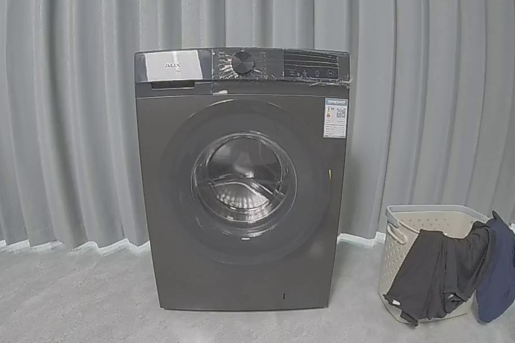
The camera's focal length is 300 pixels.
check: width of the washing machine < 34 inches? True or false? true
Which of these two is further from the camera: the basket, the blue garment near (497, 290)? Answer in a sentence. The more distant is the basket.
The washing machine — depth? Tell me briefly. Maybe 31.4 inches.
